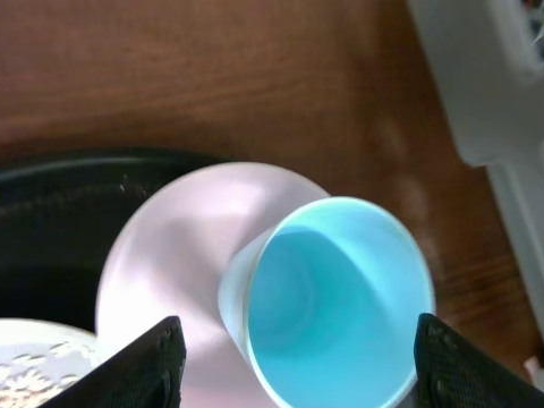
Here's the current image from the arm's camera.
The correct sideways move for the gripper to line up with the small light-blue cup near column 325, row 292 is to the right.
If the robot picked up the plate near column 231, row 198, it would carry it to the shallow black tray near column 35, row 213 by moving it to the left in the frame.
Sliding the small light-blue cup near column 325, row 292 over to the plate near column 231, row 198 would move it in the image in this vertical direction: up.
